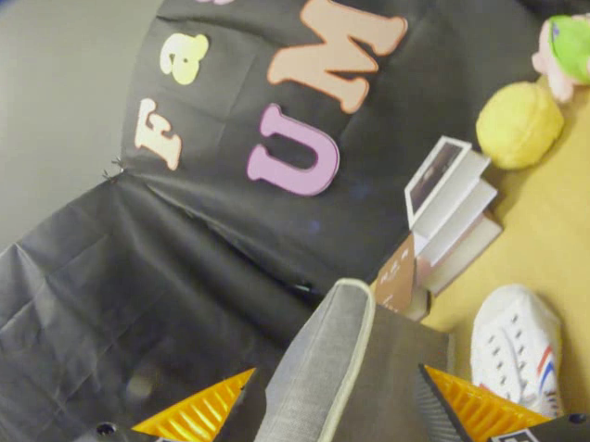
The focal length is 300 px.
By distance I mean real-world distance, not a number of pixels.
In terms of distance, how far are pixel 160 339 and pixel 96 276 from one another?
0.400 metres

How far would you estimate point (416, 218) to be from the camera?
46.4 cm

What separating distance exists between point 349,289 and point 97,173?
1.880 m

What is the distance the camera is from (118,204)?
4.338 ft

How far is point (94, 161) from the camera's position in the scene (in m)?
1.560

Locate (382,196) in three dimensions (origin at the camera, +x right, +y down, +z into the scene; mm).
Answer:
(294, -98, 1002)

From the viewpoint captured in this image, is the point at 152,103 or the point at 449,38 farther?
the point at 152,103

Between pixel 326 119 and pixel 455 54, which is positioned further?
pixel 326 119

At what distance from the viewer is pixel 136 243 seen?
3.853 ft

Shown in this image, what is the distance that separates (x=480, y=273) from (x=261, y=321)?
853 millimetres

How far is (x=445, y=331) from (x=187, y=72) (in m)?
1.273

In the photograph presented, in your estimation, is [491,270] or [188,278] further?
[188,278]

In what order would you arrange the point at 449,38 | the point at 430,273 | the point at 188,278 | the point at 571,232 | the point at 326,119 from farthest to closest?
the point at 188,278 → the point at 326,119 → the point at 449,38 → the point at 430,273 → the point at 571,232

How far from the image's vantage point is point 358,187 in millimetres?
1027

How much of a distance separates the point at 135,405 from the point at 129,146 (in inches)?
53.28

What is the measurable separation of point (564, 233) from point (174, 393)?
102.1 centimetres

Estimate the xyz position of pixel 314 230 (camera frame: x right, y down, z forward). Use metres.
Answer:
(0.073, 0.040, 1.178)

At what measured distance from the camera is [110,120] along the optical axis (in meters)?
1.363

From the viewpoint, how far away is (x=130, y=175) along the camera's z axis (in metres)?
1.490

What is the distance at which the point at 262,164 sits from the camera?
1.141m

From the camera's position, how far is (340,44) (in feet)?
2.541

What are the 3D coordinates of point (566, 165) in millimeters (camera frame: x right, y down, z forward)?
(359, -104, 286)

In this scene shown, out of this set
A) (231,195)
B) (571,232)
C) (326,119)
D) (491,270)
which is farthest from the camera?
(231,195)
